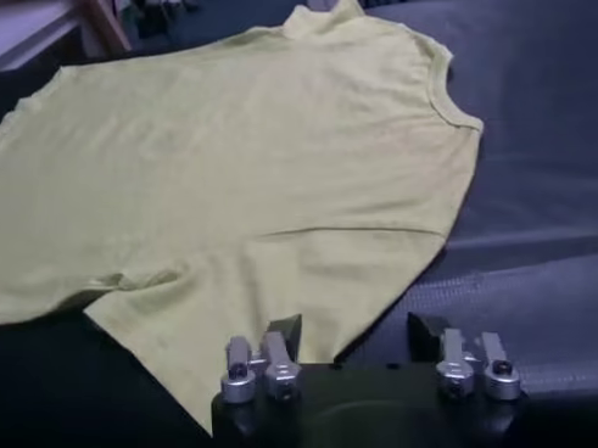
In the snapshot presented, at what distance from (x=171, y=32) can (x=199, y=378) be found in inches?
146.51

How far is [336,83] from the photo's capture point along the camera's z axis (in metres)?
0.440

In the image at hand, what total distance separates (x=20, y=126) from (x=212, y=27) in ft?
10.107

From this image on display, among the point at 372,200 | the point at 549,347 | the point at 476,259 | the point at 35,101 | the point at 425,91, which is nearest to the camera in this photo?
the point at 549,347

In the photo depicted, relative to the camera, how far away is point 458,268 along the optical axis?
9.62 inches

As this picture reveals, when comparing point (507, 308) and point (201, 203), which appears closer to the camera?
point (507, 308)

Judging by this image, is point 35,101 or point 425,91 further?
point 35,101

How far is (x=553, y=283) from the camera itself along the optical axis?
0.724ft

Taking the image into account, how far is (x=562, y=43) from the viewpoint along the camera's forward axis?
0.393 m

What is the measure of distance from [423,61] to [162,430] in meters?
0.416

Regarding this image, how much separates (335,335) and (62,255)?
0.237m

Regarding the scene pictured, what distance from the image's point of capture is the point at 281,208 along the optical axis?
316 mm

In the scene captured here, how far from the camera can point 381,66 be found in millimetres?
444

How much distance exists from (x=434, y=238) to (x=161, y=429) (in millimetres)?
199

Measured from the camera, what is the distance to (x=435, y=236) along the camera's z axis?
0.263 m

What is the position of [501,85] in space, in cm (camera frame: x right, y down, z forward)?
(19.3, -13.2, 36.7)

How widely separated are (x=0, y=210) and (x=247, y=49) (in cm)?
35.0

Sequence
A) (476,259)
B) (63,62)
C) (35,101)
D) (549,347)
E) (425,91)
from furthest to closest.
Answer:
(63,62) > (35,101) > (425,91) > (476,259) > (549,347)

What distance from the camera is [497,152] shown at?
307 mm

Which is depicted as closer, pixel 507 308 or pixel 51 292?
pixel 507 308

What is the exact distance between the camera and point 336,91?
0.427 metres

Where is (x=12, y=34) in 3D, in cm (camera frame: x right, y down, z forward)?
(-65.8, -43.8, 99.6)

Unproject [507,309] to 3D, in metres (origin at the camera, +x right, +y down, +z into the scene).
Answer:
(0.119, 0.049, 0.217)
